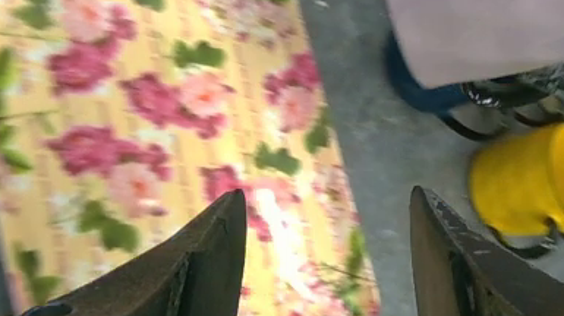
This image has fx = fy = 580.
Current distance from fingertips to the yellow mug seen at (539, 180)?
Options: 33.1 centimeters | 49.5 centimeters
33.1 centimeters
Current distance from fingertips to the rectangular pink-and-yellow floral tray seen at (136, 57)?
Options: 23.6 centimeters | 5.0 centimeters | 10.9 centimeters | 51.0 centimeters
23.6 centimeters
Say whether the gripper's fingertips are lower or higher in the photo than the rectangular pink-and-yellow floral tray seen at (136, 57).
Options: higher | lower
lower
